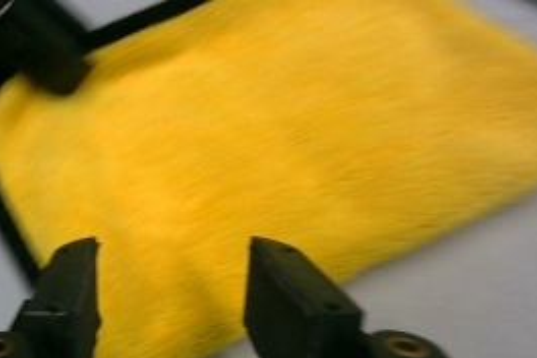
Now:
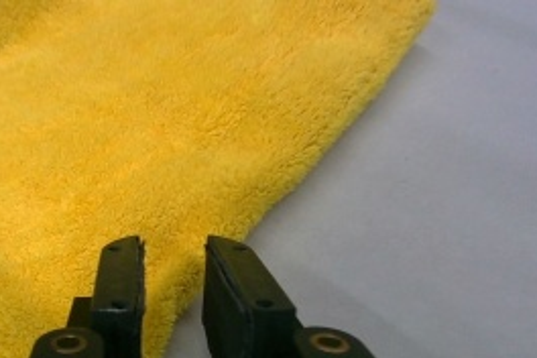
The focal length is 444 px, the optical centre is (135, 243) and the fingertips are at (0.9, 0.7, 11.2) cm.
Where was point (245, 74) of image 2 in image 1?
[392, 141]
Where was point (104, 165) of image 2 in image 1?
[237, 181]
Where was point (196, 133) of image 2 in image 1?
[324, 178]
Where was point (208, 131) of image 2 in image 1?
[336, 180]
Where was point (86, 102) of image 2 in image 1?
[239, 122]
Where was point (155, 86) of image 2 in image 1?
[304, 127]
